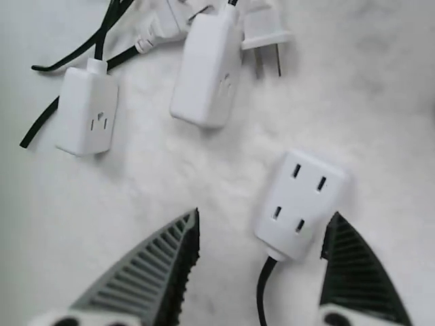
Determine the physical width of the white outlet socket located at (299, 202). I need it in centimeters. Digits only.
2.8

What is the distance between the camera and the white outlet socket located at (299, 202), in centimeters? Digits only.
14.5

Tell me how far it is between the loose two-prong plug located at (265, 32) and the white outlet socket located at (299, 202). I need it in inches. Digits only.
3.1

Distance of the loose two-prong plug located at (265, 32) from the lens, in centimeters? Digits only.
13.7

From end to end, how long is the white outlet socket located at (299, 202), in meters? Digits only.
0.049

